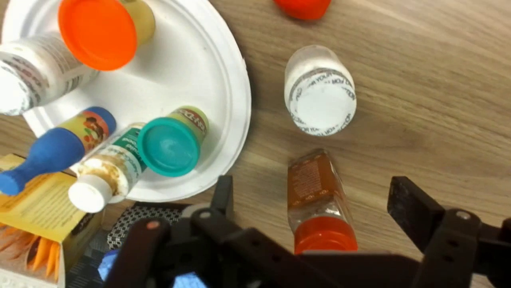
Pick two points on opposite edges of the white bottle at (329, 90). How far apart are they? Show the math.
Real size ≈ 4.3 cm
Endpoints: (284, 90), (354, 90)
Size in the image = 354 - 284 = 70 px
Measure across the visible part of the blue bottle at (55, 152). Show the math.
Real size ≈ 3.2 cm
Endpoints: (44, 134), (65, 169)
Size in the image = √((65 - 44)² + (169 - 134)²) = 41 px
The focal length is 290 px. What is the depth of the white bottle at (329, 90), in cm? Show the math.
Depth = focal length × real size / size in the image = 290 × 4.3 / 70 = 17.8 cm
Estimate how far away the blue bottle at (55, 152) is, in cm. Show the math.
Depth = focal length × real size / size in the image = 290 × 3.2 / 41 = 22.6 cm
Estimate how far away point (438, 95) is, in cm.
24.7
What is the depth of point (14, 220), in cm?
26.1
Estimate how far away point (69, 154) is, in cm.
23.2
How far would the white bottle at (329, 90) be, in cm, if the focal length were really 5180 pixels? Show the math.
Depth = focal length × real size / size in the image = 5180 × 4.3 / 70 = 318.2 cm
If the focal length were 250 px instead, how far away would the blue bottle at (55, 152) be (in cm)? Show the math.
Depth = focal length × real size / size in the image = 250 × 3.2 / 41 = 19.5 cm
